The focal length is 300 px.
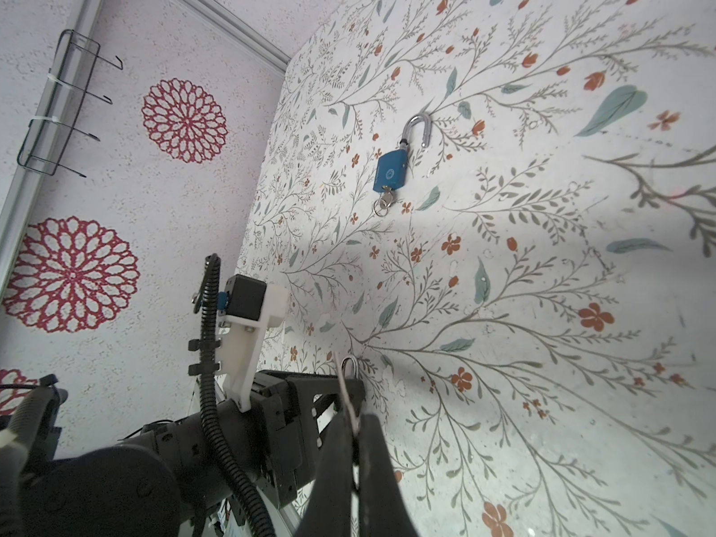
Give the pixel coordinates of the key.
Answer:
[346,398]

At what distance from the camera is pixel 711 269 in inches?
5.27

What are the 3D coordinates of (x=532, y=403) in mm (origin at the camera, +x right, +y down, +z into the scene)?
(101, 73, 176)

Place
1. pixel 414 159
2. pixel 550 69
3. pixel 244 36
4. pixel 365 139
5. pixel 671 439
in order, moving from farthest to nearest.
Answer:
pixel 244 36 > pixel 365 139 > pixel 414 159 > pixel 550 69 > pixel 671 439

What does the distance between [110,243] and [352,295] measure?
580 millimetres

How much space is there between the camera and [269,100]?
2.569 feet

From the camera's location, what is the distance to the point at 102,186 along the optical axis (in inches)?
23.40

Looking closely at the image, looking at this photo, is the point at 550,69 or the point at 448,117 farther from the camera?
the point at 448,117

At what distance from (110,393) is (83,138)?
0.480 m

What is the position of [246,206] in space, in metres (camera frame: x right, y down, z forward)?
(-0.286, -0.150, 0.767)

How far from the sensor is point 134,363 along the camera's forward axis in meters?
0.649

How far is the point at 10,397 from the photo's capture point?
0.539 m

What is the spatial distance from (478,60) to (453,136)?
0.066m

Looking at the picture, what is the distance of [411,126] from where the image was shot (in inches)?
12.32

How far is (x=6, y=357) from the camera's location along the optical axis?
53.3cm

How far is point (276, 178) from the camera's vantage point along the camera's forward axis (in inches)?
23.77

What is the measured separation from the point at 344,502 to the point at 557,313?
0.165 m

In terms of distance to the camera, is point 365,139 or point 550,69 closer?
point 550,69
